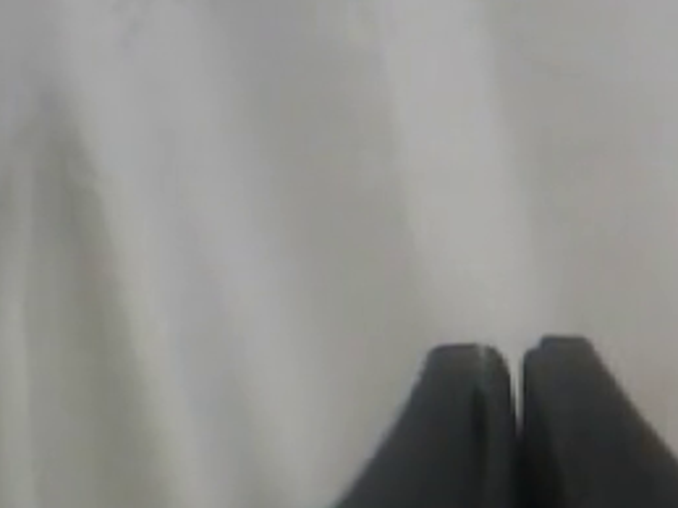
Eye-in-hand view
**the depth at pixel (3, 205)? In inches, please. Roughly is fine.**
25in.

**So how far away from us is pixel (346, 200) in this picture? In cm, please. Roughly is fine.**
I'd say 69cm.

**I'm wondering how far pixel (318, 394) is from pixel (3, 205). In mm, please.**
Best guess: 187mm.

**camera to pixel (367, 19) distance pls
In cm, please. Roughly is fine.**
68cm.

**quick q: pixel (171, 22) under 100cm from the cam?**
Yes

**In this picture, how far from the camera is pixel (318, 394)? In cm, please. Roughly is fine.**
Pixel (318, 394) sits about 70cm away.

